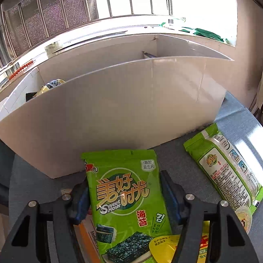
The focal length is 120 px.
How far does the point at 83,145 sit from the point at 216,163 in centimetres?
15.6

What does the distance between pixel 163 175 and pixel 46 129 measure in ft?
0.341

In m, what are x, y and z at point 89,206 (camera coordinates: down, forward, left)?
(0.063, 0.087, 0.035)

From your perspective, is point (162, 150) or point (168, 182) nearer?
point (168, 182)

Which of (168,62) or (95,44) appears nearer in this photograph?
(168,62)

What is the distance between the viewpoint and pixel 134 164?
10.7cm

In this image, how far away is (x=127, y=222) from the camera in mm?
77

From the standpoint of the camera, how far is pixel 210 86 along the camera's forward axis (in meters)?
0.107

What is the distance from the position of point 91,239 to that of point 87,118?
0.124 meters

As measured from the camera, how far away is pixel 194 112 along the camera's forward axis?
0.446 ft

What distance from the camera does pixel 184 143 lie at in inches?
6.26

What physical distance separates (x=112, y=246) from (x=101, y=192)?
0.048m

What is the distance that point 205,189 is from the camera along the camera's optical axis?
124 millimetres

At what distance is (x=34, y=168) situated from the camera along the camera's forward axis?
0.163 meters

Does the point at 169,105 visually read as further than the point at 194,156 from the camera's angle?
No

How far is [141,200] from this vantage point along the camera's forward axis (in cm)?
8.8

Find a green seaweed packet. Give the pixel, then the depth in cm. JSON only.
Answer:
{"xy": [126, 200], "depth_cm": 8.7}

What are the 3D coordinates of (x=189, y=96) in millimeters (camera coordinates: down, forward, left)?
(-35, 109, -57)

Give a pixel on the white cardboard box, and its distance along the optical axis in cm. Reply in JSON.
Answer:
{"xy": [110, 113], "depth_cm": 9.2}
